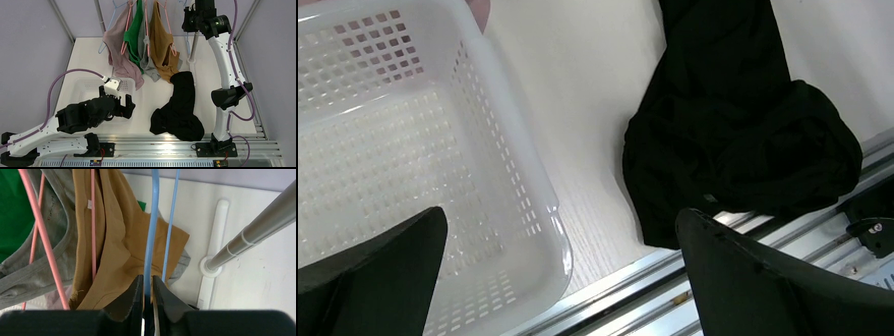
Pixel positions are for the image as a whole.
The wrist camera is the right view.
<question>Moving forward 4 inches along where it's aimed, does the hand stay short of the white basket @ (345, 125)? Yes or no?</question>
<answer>Yes.</answer>
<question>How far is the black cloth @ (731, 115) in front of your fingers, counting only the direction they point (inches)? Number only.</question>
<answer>8.7</answer>
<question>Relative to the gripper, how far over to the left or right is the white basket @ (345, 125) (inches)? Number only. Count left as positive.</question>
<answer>8.2</answer>
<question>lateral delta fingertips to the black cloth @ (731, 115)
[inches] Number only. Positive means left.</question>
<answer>-6.5</answer>
